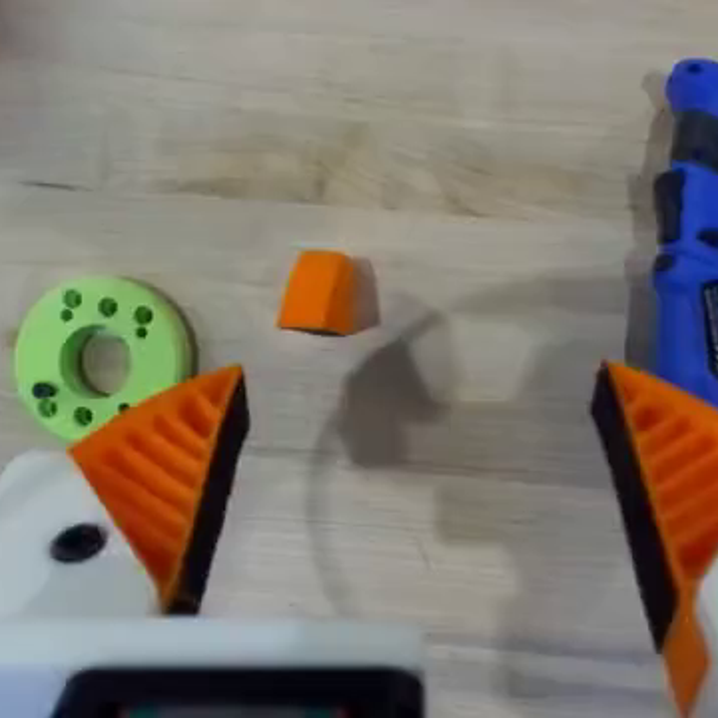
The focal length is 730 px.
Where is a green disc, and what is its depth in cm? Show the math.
Position in the image: (92, 306)
Edge pixels: (19, 390), (170, 305)
Apparent size = √((170 − 19)² + (390 − 305)²) = 173 px
Physical size ≈ 9.0 cm
Distance = focal length × physical size ÷ apparent size = 730 × 9.0 ÷ 173 = 38.0 cm
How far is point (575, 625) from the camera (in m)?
0.381
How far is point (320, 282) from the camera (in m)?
0.319
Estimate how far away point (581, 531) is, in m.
0.382
